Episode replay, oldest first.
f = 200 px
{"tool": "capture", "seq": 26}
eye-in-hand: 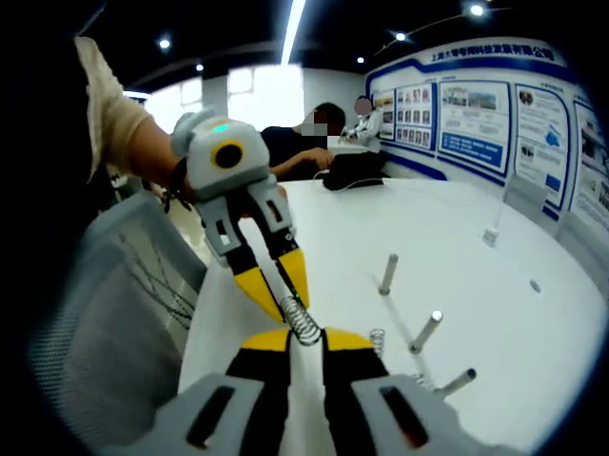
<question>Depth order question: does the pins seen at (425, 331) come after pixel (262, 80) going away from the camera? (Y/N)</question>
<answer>N</answer>
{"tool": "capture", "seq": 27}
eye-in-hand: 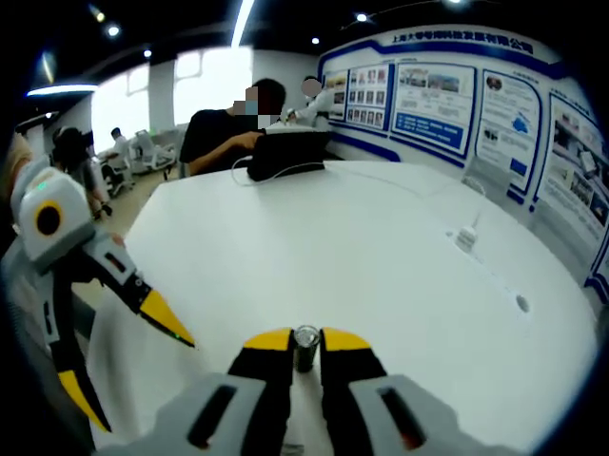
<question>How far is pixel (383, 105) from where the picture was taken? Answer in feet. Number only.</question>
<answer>7.5</answer>
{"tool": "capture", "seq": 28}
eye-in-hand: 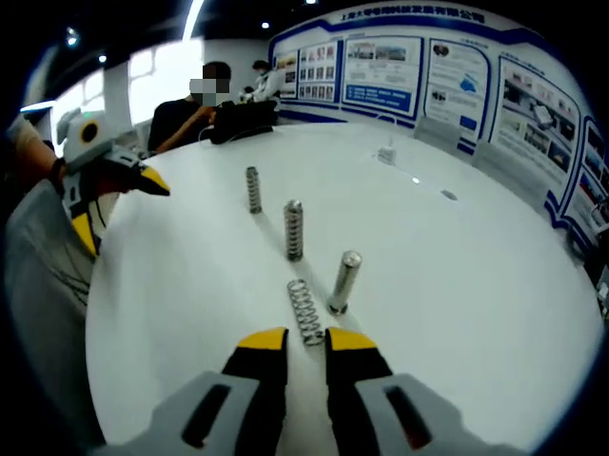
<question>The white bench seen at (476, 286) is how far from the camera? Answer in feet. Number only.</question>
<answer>0.5</answer>
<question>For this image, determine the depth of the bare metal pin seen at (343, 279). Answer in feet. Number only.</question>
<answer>0.4</answer>
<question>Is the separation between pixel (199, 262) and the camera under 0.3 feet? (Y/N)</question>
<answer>N</answer>
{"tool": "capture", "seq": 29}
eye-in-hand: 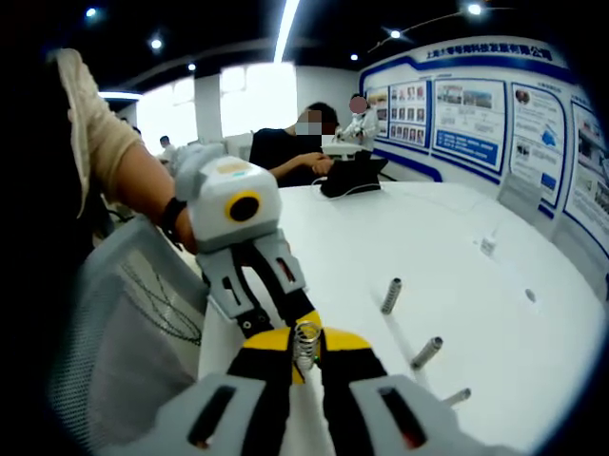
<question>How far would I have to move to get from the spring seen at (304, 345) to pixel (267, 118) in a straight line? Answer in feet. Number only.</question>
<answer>15.6</answer>
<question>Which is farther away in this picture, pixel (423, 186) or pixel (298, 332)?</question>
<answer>pixel (423, 186)</answer>
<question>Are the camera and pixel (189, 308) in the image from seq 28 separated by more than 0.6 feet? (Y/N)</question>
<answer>N</answer>
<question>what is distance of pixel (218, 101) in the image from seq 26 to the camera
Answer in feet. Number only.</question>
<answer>11.5</answer>
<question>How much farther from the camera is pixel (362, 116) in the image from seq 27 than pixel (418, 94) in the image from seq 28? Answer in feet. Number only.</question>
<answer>4.3</answer>
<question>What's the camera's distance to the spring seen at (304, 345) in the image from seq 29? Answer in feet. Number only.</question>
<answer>0.4</answer>
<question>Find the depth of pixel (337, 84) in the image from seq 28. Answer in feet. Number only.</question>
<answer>7.5</answer>
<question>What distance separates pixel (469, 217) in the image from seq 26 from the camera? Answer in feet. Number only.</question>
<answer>1.5</answer>
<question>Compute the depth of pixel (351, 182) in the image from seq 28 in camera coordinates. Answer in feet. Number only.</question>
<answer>1.1</answer>
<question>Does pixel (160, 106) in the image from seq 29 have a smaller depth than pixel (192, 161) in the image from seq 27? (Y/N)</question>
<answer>N</answer>
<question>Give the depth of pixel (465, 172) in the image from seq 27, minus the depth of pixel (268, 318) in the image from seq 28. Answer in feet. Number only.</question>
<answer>3.9</answer>
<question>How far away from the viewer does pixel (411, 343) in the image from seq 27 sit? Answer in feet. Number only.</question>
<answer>0.5</answer>
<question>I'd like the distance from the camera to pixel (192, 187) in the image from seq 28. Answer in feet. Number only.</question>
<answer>1.0</answer>
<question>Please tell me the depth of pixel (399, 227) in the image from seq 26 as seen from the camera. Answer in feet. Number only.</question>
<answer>1.3</answer>
